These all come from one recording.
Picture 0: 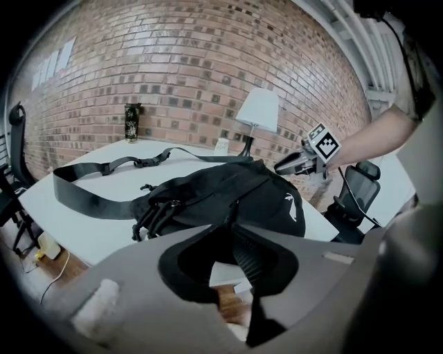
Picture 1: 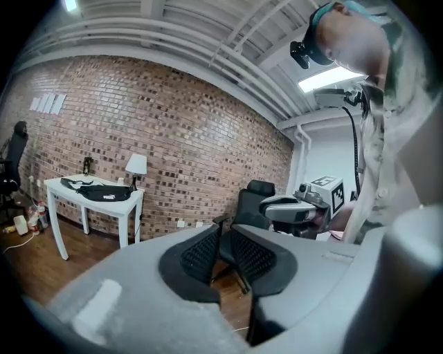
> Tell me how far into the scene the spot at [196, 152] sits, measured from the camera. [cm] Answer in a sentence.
The spot at [196, 152] is at a depth of 124.9 cm.
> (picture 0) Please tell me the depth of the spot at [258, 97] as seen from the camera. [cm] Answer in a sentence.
Along the camera's viewing axis, the spot at [258, 97] is 37.5 cm out.
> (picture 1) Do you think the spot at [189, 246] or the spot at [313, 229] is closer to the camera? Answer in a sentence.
Looking at the spot at [189, 246] and the spot at [313, 229], what sits nearer the lens is the spot at [189, 246].
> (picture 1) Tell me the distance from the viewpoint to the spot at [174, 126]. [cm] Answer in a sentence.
The distance from the camera to the spot at [174, 126] is 109.3 cm.
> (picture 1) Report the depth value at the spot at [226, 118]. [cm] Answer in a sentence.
The spot at [226, 118] sits 137.7 cm from the camera.
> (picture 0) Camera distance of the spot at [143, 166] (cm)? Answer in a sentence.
The spot at [143, 166] is at a depth of 24.8 cm.
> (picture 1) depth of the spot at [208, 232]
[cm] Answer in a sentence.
Relative to the camera, the spot at [208, 232] sits at a depth of 8.6 cm.
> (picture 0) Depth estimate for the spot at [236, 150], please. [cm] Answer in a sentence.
The distance between the lens and the spot at [236, 150] is 64.8 cm.
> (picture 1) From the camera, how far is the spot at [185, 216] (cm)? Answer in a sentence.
The z-distance from the camera to the spot at [185, 216] is 125.1 cm.
